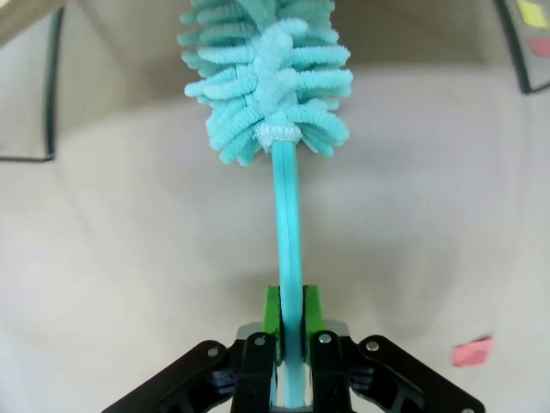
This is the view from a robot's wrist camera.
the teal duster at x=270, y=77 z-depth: 11.6 cm
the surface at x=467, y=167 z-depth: 18.1 cm
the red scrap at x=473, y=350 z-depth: 19.4 cm
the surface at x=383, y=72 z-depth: 18.2 cm
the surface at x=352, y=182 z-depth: 19.3 cm
